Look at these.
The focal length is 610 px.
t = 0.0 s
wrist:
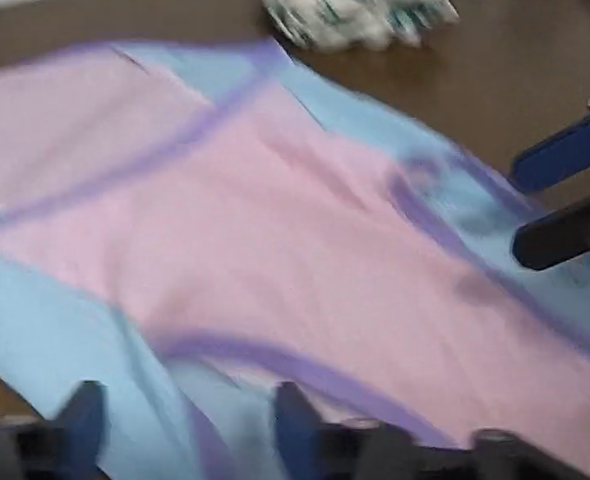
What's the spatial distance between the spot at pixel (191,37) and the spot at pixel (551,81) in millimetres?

Approximately 297 millimeters

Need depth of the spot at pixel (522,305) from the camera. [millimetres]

Approximately 258 millimeters

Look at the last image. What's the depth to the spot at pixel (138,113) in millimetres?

Approximately 373 millimeters

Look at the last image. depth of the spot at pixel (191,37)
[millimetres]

Approximately 481 millimeters

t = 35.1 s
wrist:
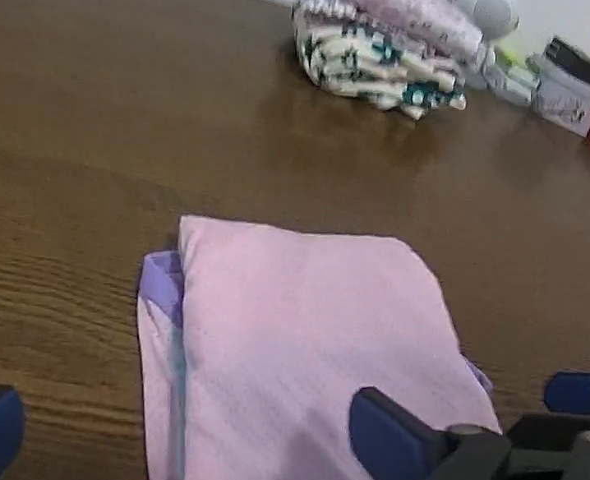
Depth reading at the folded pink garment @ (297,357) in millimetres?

Approximately 201 millimeters

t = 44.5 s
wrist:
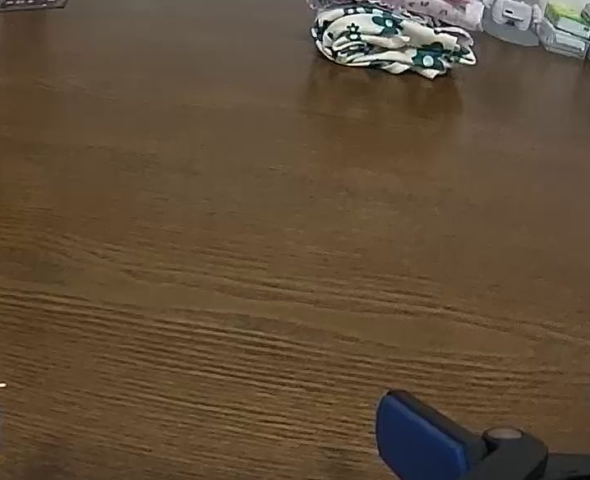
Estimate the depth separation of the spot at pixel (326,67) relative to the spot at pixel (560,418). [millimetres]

Approximately 281 millimeters

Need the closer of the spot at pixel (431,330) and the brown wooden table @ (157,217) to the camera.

The spot at pixel (431,330)

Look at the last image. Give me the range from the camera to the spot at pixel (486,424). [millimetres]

Approximately 247 millimeters

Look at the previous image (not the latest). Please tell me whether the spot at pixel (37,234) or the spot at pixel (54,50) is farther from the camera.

The spot at pixel (54,50)

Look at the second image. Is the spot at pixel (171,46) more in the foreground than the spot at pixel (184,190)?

No

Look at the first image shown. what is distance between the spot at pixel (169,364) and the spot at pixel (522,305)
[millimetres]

Approximately 155 millimeters

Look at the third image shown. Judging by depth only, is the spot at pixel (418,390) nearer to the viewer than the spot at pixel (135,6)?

Yes

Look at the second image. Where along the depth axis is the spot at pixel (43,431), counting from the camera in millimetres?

Approximately 176 millimeters

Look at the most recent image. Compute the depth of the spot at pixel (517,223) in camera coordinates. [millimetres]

Approximately 372 millimeters

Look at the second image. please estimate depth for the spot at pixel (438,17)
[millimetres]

Approximately 465 millimeters

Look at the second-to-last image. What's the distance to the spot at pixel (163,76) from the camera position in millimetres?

Approximately 408 millimeters

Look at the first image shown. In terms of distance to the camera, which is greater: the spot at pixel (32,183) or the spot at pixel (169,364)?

The spot at pixel (32,183)

